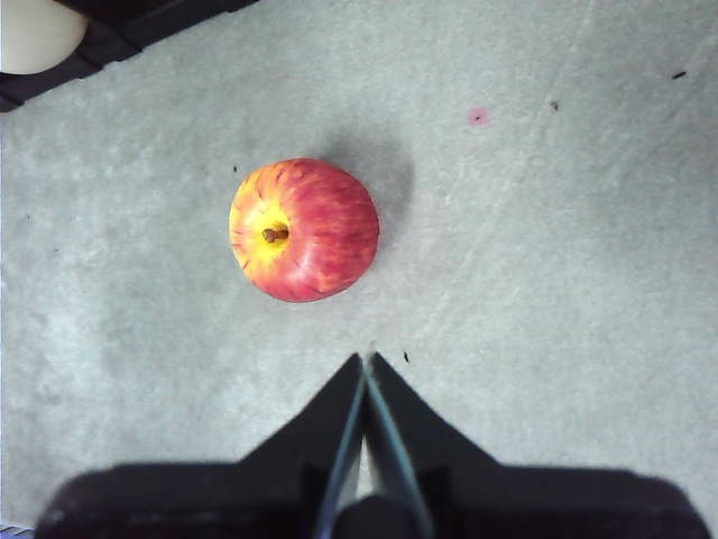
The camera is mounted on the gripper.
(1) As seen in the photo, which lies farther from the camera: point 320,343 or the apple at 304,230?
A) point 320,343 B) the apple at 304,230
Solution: A)
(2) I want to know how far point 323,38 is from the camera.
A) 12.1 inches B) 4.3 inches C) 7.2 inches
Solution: A)
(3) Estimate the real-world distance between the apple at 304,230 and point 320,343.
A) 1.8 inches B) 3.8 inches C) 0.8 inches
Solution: B)
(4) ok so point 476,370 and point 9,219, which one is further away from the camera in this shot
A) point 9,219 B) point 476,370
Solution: A)
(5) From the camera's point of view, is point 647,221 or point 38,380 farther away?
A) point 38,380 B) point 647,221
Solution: A)
